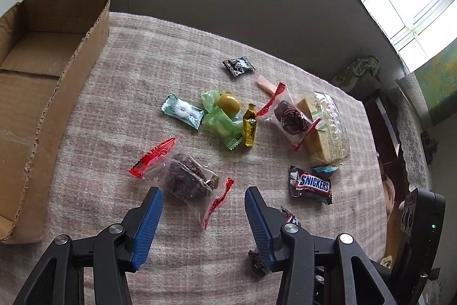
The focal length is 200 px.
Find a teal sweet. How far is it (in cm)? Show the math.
Pixel: (182, 111)
Opposite edges: (164, 102), (202, 120)
Size in pixels = √((202 − 164)² + (120 − 102)²) = 42 px
Physical size ≈ 4.4 cm
Distance from the camera = focal length × physical size ÷ size in pixels = 200 × 4.4 ÷ 42 = 21.0 cm
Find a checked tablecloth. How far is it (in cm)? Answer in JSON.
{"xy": [145, 57], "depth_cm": 21.4}
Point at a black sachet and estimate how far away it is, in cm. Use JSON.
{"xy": [238, 66], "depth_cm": 25.0}
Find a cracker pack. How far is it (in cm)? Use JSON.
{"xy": [325, 127], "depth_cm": 23.5}
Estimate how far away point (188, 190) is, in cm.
16.3
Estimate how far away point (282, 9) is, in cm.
52.8
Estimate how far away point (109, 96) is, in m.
0.182
